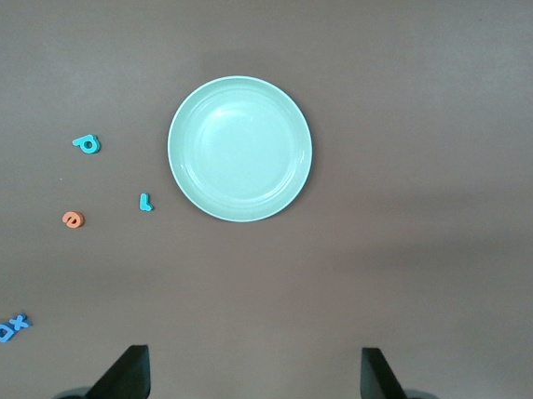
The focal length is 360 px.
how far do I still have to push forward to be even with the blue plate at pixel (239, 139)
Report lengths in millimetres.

369 millimetres

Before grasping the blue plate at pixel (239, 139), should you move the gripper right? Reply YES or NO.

NO

